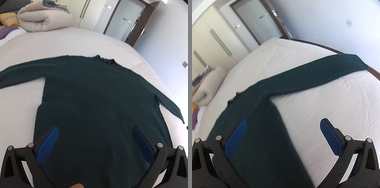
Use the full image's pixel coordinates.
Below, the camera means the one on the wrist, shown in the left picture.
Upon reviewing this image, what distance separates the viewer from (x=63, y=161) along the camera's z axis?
0.127 m

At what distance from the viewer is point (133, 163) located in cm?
15.1

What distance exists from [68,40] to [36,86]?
52.5 centimetres

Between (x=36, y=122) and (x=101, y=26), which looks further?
(x=101, y=26)

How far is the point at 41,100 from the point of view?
0.688 ft

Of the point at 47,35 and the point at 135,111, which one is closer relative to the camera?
the point at 135,111

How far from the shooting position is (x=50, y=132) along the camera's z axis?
0.295 ft

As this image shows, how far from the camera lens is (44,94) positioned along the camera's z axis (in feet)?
0.716

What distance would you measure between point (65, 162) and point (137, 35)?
2.646m

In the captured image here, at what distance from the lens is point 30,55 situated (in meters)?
0.327

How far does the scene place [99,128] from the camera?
0.650 ft

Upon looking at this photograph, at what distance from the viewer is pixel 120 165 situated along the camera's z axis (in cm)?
14.5

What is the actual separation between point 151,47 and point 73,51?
6.451 ft

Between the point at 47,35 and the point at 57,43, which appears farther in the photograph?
the point at 47,35

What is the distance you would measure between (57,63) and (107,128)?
0.296 m

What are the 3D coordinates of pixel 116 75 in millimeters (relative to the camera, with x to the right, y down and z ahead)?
(96, -82, 375)

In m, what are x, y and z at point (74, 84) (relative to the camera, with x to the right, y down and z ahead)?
(-0.059, -0.028, 0.267)
